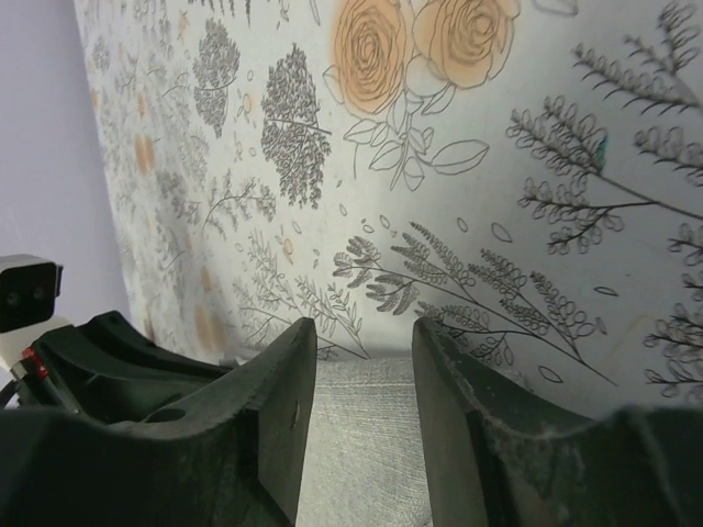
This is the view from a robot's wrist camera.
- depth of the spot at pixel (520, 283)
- 11.6 centimeters.
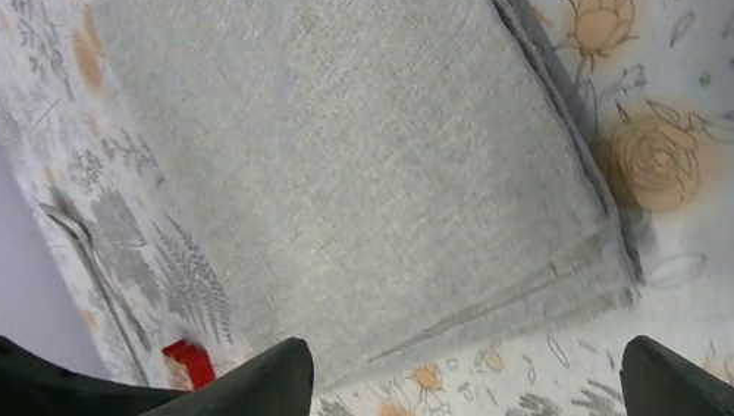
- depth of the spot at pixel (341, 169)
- 27.0 centimeters.
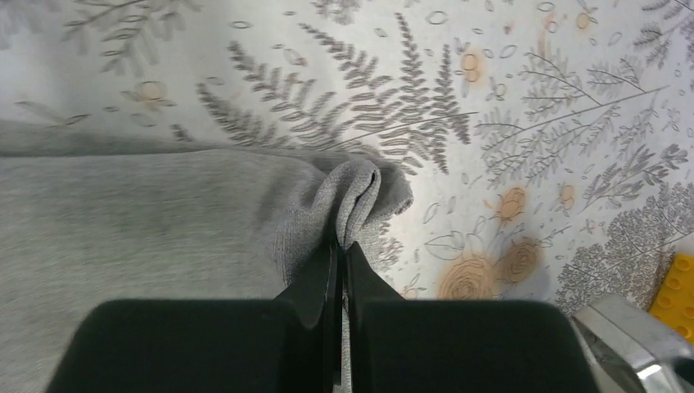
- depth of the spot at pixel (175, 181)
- 13.0 centimeters.
